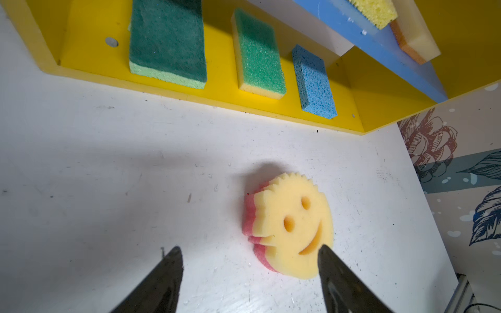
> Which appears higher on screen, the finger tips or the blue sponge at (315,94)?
the blue sponge at (315,94)
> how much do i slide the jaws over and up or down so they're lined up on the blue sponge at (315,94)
right by 11.4 cm, then up by 3.6 cm
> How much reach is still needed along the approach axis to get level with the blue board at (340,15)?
9.5 cm
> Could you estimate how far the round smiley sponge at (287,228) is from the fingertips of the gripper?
10.6 cm
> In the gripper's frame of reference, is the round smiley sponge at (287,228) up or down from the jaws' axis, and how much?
down by 6.6 cm
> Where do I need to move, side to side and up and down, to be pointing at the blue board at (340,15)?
right by 6.6 cm, then up by 11.4 cm
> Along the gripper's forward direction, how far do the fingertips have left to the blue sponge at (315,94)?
25.0 cm
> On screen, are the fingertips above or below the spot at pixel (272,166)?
below
